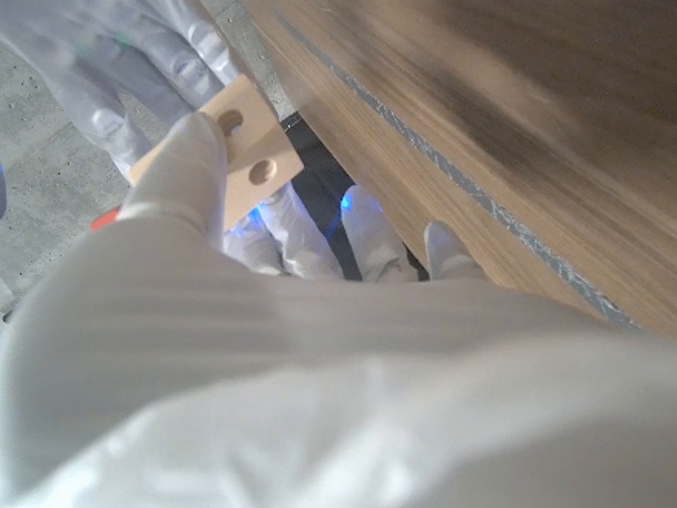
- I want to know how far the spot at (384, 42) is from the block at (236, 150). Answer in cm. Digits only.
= 18.7
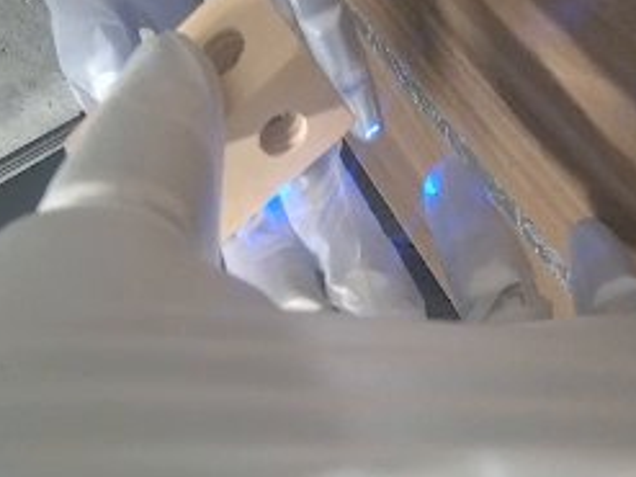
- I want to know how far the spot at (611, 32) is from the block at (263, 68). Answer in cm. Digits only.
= 8.8
